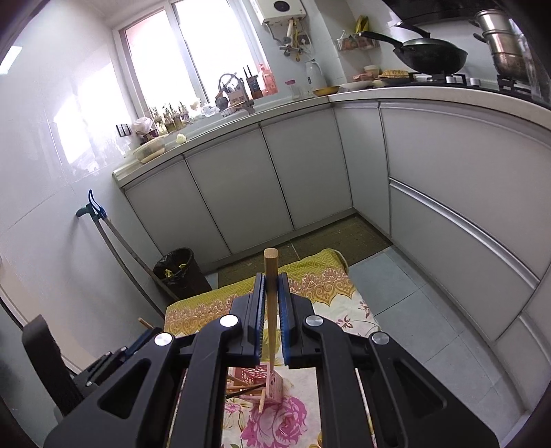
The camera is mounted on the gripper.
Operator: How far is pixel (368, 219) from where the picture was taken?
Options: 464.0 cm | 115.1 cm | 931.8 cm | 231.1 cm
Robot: 115.1 cm
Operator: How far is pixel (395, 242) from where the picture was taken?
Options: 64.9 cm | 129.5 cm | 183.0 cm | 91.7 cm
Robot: 91.7 cm
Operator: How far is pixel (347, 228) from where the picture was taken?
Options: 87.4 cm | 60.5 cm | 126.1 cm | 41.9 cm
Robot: 126.1 cm
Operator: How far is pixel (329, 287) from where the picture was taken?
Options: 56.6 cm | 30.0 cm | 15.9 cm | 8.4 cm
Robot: 56.6 cm
